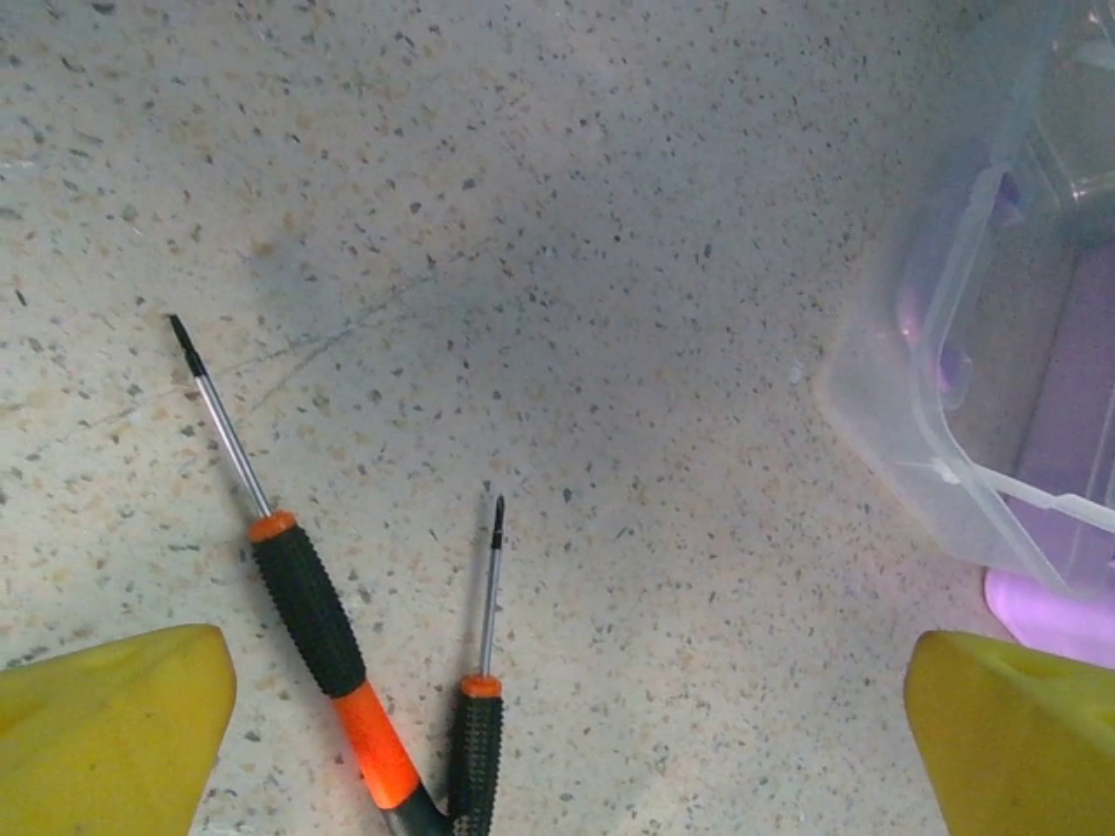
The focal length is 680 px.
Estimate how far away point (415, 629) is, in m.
0.183
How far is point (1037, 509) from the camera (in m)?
0.273
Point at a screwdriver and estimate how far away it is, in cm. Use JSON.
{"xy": [291, 570], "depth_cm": 15.6}
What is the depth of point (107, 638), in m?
0.145
